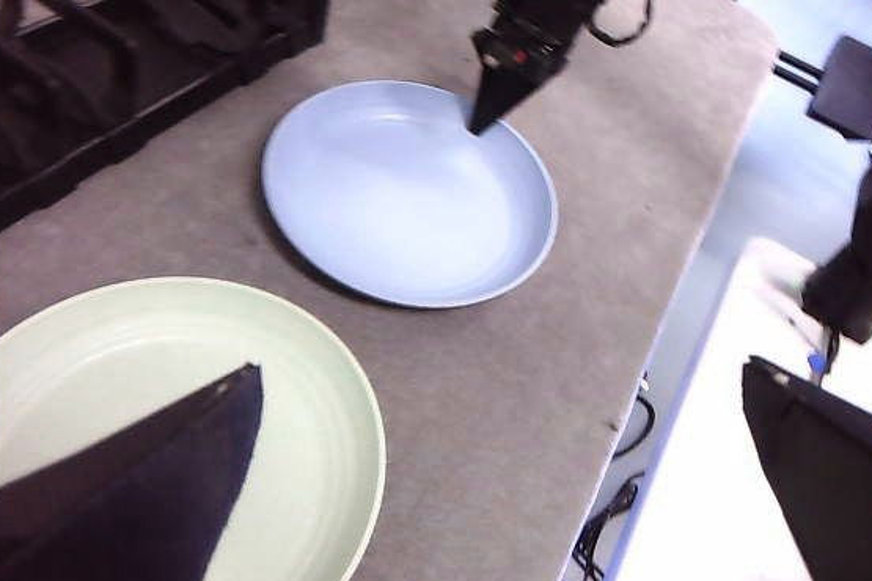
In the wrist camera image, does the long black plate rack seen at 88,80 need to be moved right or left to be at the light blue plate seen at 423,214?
right
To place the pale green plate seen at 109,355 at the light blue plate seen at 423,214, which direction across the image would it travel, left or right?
right
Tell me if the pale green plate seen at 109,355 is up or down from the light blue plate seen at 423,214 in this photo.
down
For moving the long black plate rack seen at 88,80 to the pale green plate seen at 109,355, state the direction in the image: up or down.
down
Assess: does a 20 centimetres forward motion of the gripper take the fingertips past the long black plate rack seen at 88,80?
no
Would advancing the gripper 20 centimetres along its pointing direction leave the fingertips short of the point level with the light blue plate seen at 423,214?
yes
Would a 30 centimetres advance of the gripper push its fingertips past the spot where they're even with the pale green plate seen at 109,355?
yes
